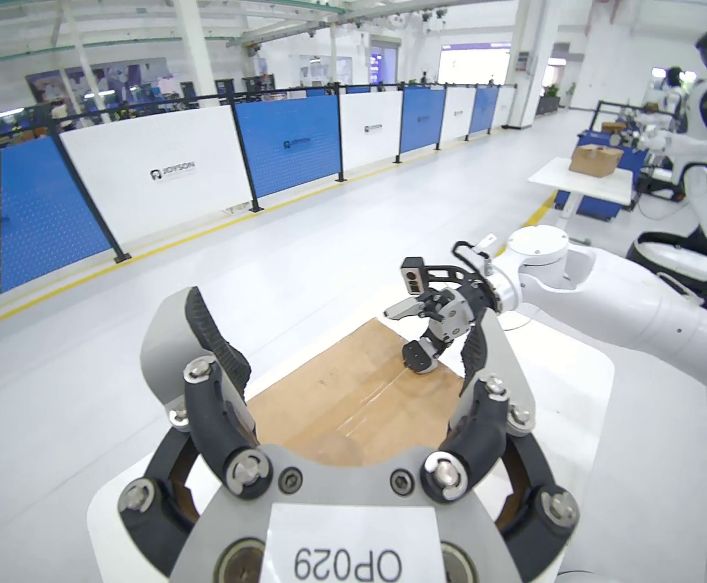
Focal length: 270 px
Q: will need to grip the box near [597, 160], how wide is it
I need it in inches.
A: approximately 15.3 in
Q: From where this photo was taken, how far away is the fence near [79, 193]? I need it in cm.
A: approximately 192.7 cm
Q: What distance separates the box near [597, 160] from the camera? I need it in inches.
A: approximately 84.6 in
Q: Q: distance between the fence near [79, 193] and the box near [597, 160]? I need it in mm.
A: approximately 4331 mm
